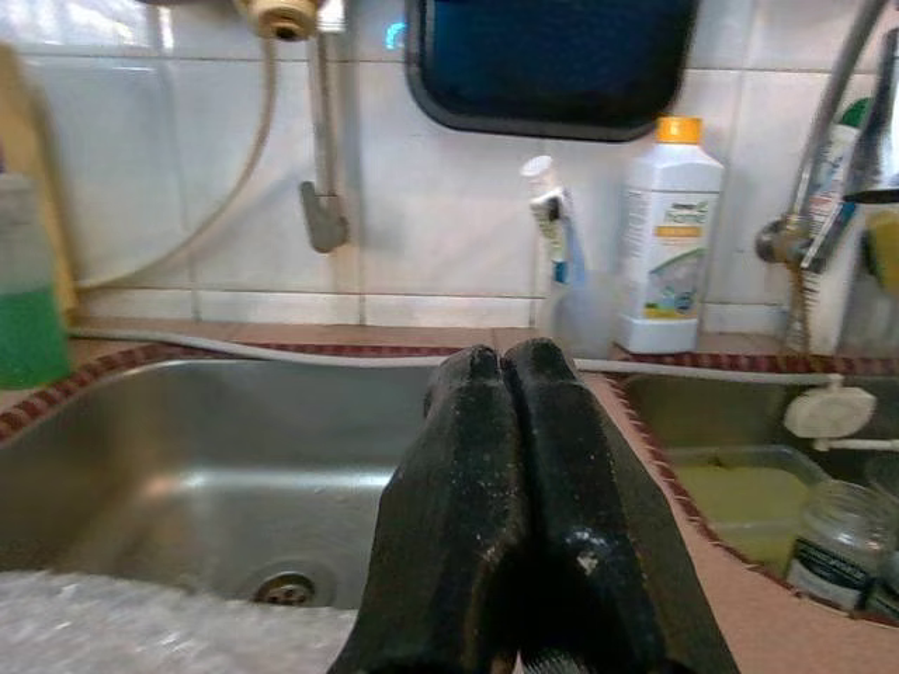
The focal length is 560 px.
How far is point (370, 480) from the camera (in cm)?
60.0
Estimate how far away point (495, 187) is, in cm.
59.8
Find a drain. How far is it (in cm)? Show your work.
Pixel: (288, 589)
Edge pixels: (260, 586), (314, 591)
Size in pixels = √((314 - 260)² + (591 - 586)²) = 54 px
Physical size ≈ 4.8 cm
Distance from the camera = focal length · physical size / size in pixels = 560 · 4.8 / 54 = 49.8 cm
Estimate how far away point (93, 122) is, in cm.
58.1
